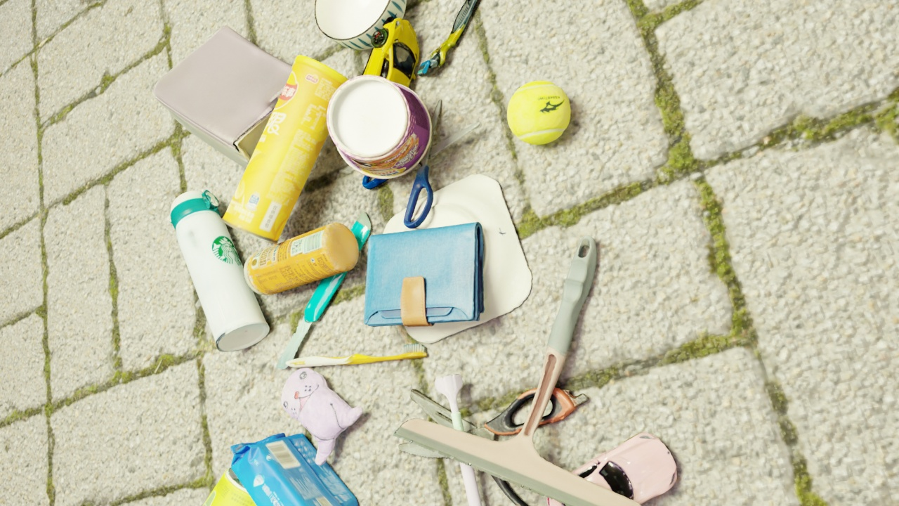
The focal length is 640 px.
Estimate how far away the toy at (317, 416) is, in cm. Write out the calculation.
Edges: (290, 375), (351, 425)
Physical span across the view: about 9.3 cm
Apparent span = sqrt((351 - 290)^2 + (425 - 375)^2) = 79 px
Distance from the camera = focal length * physical span / apparent span = 640 * 9.3 / 79 = 75.3 cm
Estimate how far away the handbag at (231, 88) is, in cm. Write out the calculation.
Edges: (161, 78), (259, 138)
Physical span across the view: about 15.2 cm
Apparent span = sqrt((259 - 161)^2 + (138 - 78)^2) = 115 px
Distance from the camera = focal length * physical span / apparent span = 640 * 15.2 / 115 = 84.6 cm
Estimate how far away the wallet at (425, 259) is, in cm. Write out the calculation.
Edges: (366, 273), (483, 273)
Physical span across the view: about 12.2 cm
Apparent span = 483 - 366 = 117 px
Distance from the camera = focal length * physical span / apparent span = 640 * 12.2 / 117 = 66.7 cm
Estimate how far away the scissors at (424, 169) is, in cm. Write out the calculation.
Edges: (441, 101), (363, 186)
Physical span across the view: about 13.1 cm
Apparent span = sqrt((441 - 363)^2 + (186 - 101)^2) = 115 px
Distance from the camera = focal length * physical span / apparent span = 640 * 13.1 / 115 = 72.9 cm
